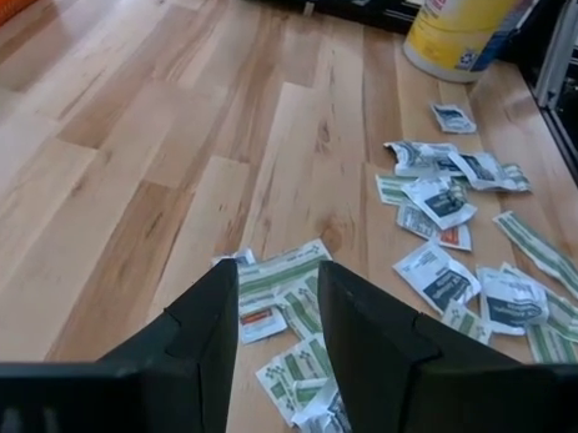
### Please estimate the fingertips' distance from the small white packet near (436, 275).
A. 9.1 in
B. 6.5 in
A

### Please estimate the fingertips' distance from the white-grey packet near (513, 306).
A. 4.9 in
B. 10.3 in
B

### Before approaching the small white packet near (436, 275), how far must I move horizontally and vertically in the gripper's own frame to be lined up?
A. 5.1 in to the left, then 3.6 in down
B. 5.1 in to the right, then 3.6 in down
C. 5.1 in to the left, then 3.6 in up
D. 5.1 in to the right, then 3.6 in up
B

